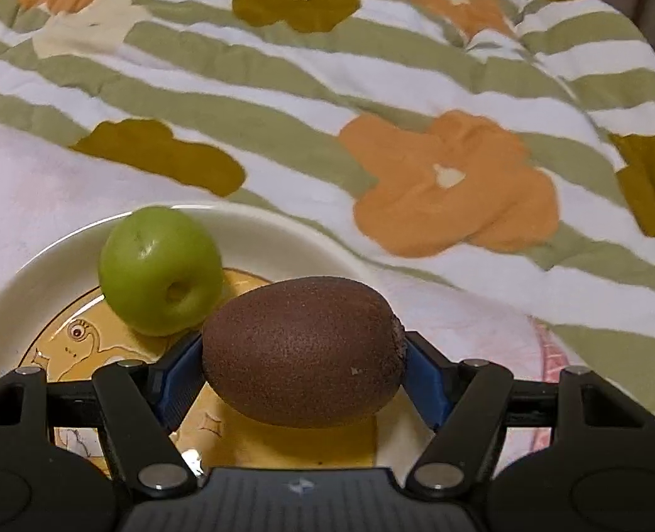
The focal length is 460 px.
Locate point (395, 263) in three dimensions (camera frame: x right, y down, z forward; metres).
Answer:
(0.070, -0.002, 0.477)

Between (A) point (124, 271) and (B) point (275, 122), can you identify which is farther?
(B) point (275, 122)

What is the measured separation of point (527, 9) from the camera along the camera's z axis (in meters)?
0.852

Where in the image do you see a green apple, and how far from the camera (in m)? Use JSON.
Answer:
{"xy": [160, 271], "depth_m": 0.171}

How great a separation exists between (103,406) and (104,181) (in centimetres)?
23.4

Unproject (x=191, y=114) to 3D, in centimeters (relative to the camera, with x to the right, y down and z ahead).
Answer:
(-18.0, -20.1, 58.4)

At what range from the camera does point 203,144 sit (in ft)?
1.792

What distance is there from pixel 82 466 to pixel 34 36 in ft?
3.182

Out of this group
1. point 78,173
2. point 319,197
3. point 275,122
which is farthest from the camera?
point 275,122

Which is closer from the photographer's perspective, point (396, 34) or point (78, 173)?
point (78, 173)

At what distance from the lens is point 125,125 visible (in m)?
0.579

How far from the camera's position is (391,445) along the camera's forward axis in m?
0.169

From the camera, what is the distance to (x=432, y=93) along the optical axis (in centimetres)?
60.4

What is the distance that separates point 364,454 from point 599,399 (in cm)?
11.2

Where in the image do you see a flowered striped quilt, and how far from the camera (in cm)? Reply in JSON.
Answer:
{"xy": [354, 94], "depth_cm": 61.8}

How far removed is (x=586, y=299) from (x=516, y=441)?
330mm

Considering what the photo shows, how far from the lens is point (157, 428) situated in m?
0.072

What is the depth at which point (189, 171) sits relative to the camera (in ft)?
1.691

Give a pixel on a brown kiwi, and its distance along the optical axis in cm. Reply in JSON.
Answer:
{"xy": [303, 351], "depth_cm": 11.8}

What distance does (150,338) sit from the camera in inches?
7.80
